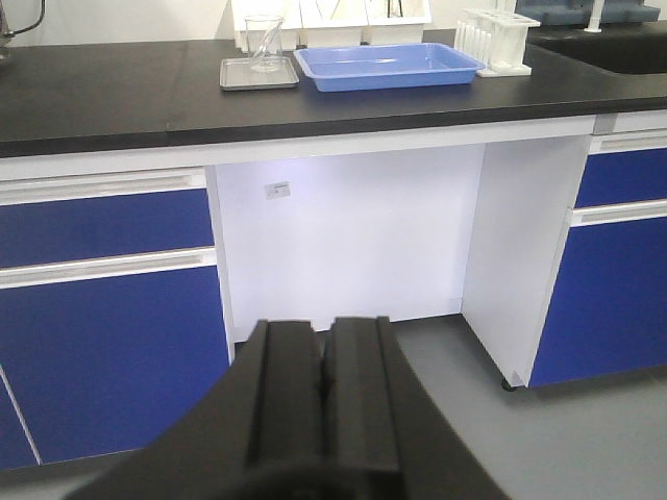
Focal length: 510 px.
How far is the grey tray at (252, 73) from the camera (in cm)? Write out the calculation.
True size: about 14.7 cm
Edge pixels: (220, 74), (295, 73)
Size in the image = sqrt((295 - 220)^2 + (74 - 73)^2) = 75 px
Depth = focal length * true size / size in the image = 510 * 14.7 / 75 = 100.0 cm
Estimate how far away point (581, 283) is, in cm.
105.9
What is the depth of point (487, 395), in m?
1.279
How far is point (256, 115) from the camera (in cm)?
79.8
